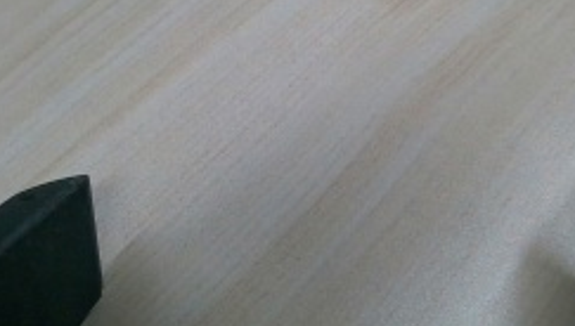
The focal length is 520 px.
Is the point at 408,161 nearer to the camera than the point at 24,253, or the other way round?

point at 24,253

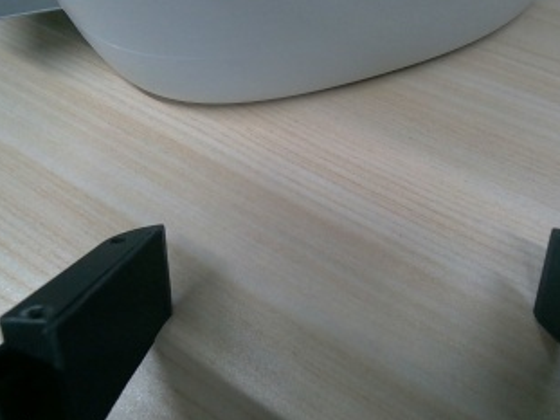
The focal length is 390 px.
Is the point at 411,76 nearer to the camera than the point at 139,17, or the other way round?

point at 139,17

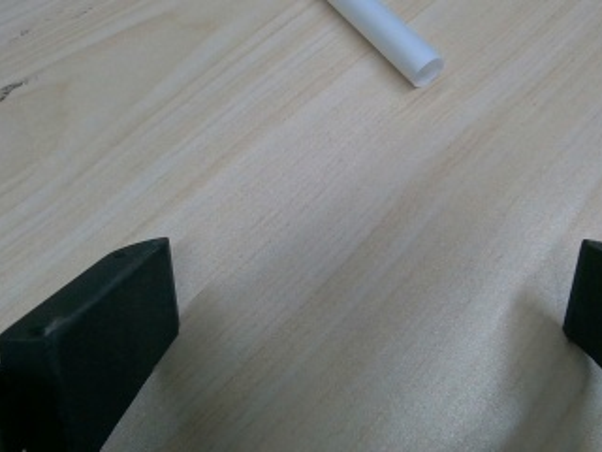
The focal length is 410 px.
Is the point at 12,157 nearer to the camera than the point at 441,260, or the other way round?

point at 441,260

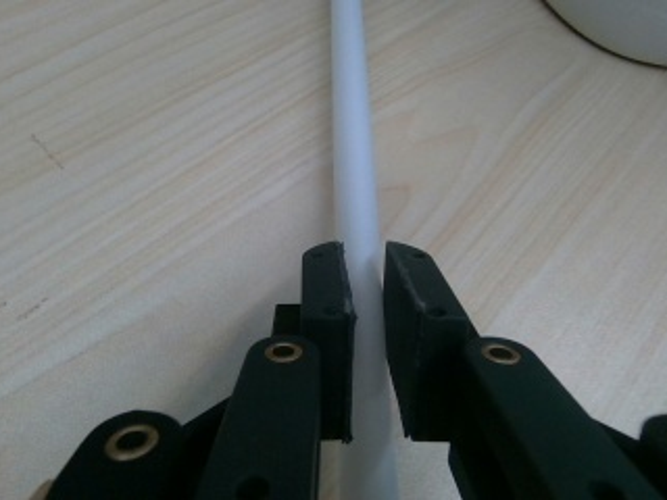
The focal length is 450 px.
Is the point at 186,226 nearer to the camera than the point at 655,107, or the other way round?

point at 186,226

